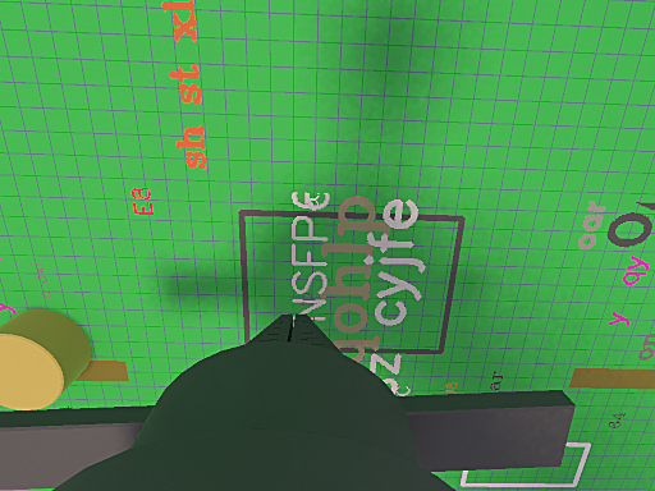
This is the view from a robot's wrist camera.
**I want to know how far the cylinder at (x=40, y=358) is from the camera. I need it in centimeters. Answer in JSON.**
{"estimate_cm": 14.8}

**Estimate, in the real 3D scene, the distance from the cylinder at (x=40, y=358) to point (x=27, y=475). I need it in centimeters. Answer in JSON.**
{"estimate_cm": 8.1}

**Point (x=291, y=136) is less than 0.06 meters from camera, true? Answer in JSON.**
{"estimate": false}

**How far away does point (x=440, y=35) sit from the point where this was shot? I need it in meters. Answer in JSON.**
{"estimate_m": 0.130}

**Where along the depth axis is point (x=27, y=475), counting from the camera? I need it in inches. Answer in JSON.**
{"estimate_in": 3.3}

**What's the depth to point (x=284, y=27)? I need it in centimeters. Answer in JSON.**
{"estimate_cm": 12.8}

